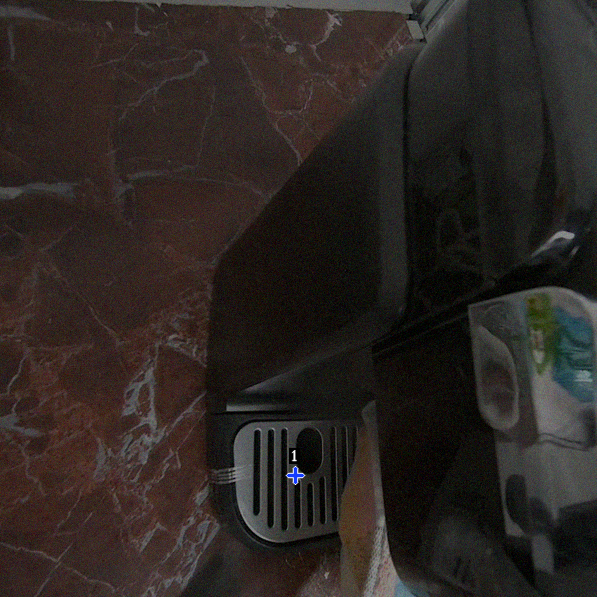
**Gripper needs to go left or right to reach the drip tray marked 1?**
Left.

